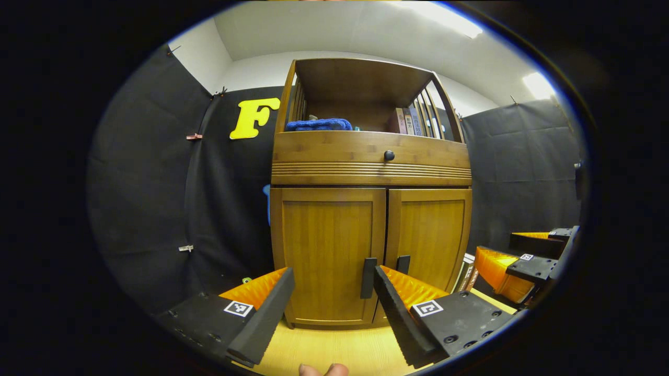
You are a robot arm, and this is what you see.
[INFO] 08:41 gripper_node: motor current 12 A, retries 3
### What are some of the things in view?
Cabinet, books, blue fabric item, yellow letter, gripper fingers

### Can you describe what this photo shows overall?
A fisheye view shows a wooden cabinet with an open shelf on top, a drawer and two doors below. Black sheeting covers the walls around it, with a yellow letter on the left. Black and orange gripper fingers reach in from the bottom.

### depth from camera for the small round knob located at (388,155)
37 cm

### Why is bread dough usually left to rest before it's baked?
Resting gives the yeast time to produce gas, which makes the dough rise.

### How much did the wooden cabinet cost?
The photo can't tell.

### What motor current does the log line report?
The log line reports a motor current of 12 A.

